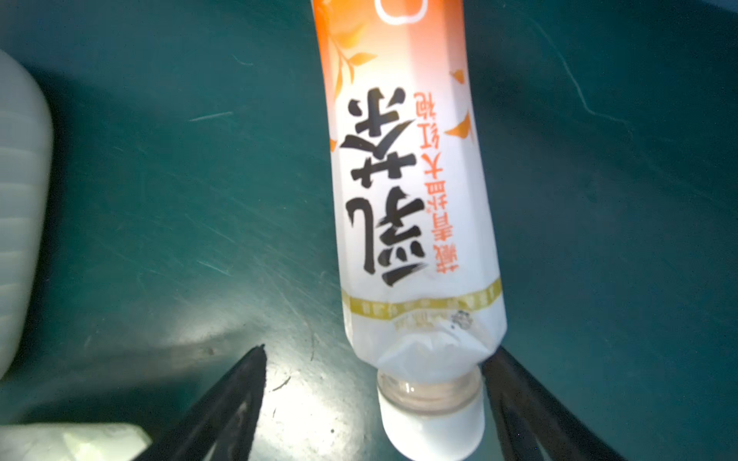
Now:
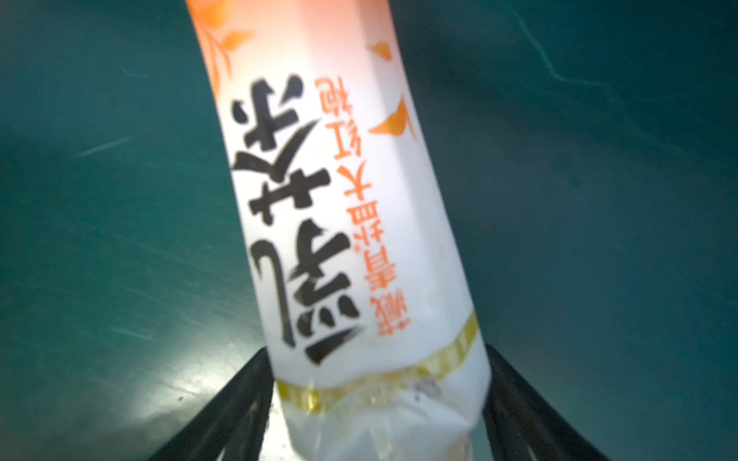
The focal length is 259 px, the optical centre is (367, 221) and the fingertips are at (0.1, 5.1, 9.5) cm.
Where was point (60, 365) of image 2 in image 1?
[153, 283]
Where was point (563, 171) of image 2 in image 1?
[583, 189]
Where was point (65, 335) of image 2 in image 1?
[161, 260]
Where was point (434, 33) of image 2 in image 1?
[490, 60]
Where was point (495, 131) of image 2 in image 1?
[531, 148]
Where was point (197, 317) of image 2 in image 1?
[267, 262]
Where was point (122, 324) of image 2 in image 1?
[206, 259]
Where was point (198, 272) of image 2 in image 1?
[272, 226]
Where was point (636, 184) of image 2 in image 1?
[643, 208]
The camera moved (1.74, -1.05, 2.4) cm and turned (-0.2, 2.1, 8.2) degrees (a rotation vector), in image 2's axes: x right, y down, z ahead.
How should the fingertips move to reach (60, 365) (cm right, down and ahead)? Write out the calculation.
Same point in image 1: (153, 283)
Lens distortion: small
Without the rotation = (153, 283) rotated by (0.2, -2.1, -8.2) degrees = (148, 315)
Parallax in x = 148 - 60 = 88 px
Pixels from centre = 148 - 367 = -219 px
Depth = (focal length * move right - pixels from centre * move ahead) / parallax = (259 * 1.74 - (-219) * 2.4) / 88 = (450.66 - (-525.6)) / 88 = 976.26 / 88 = 11.1 cm
Right of the camera ≈ -13.2 cm
Down from the camera ≈ 5.8 cm
From the fingertips = (right, down, depth) - fingertips = (-13.2, 5.8, 11.1) - (0.1, 5.1, 9.5) = (-13.3, 0.7, 1.6) cm
Would closing now pinch that exact spot? no
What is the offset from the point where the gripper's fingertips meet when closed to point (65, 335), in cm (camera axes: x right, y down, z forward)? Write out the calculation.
Same point in image 1: (161, 260)
Lens distortion: small
Without the rotation = (161, 260) rotated by (0.2, -2.1, -8.2) degrees = (153, 291)
Parallax in x = 153 - 65 = 88 px
Pixels from centre = 153 - 367 = -214 px
Depth = (focal length * move right - pixels from centre * move ahead) / parallax = (259 * 1.74 - (-214) * 2.4) / 88 = (450.66 - (-513.6)) / 88 = 964.26 / 88 = 11.0 cm
Right of the camera ≈ -12.9 cm
Down from the camera ≈ 4.6 cm
From the fingertips = (right, down, depth) - fingertips = (-12.9, 4.6, 11.0) - (0.1, 5.1, 9.5) = (-13.0, -0.5, 1.5) cm
Would closing now pinch that exact spot? no
